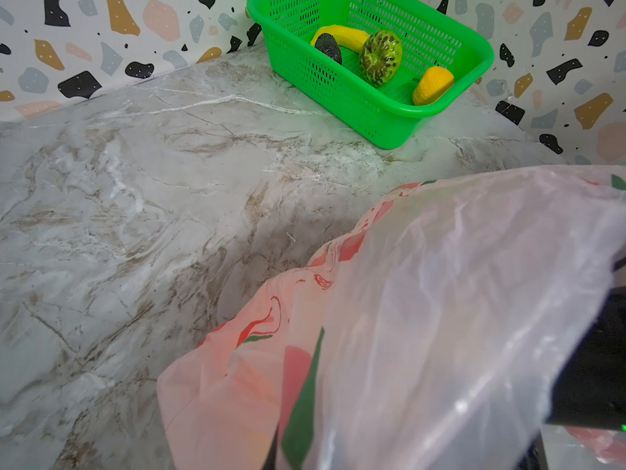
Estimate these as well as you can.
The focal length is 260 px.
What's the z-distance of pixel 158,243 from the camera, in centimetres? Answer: 32.4 cm
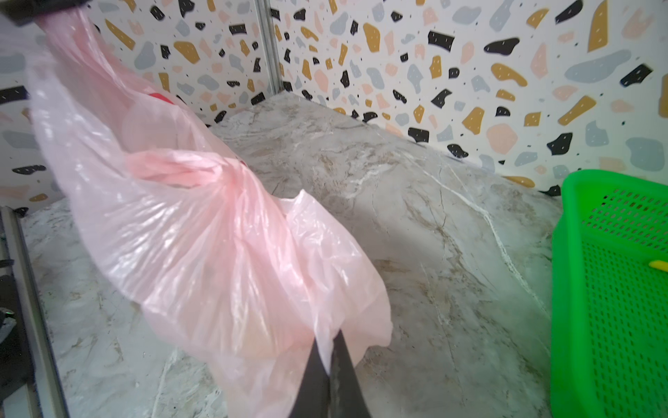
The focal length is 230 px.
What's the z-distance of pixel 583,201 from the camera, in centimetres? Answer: 35.9 cm
